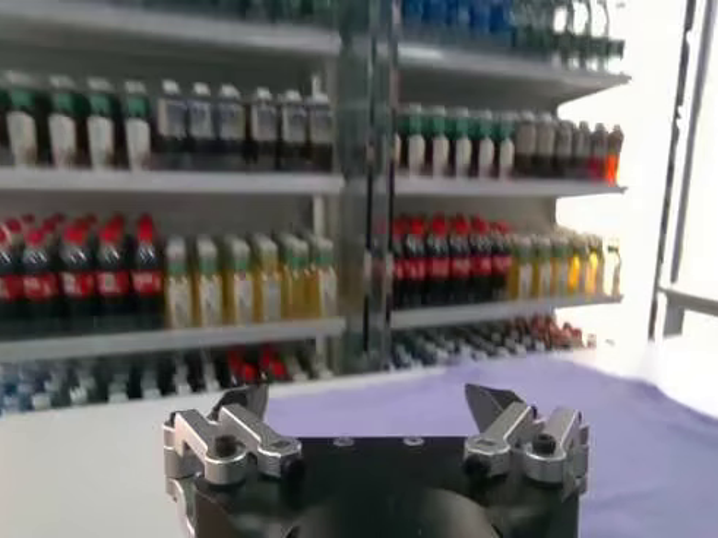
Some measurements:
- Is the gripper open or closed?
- The gripper is open, with its two fingers apart.
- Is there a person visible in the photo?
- No, there is not.
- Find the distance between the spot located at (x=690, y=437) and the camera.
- 0.484m
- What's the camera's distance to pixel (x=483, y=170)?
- 1.017m
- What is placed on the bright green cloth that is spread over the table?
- The cloth is purple, not green, and nothing appears to be on it.
